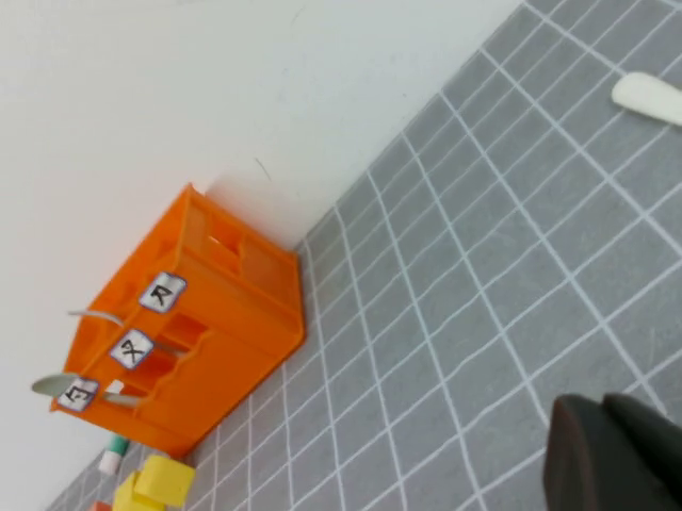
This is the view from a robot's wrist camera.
(1) Can you tell if point (221, 154) is closer to the camera than point (59, 18)? Reply YES or NO.
Solution: NO
(2) please estimate depth for the holder @ (192, 331)
Report lengths in centimeters. Roughly is fine.
Solution: 52 centimeters
(3) Work out how far point (223, 464) is from the camera's viewpoint. Report lengths in centimeters. Roughly is fine.
Solution: 55 centimeters
(4) Depth reading at point (271, 480) (centimeters)? Roughly is fine.
Solution: 48 centimeters
(5) Would you say point (614, 179) lies more than 50 centimeters from where the camera is? Reply YES or NO.
Solution: NO
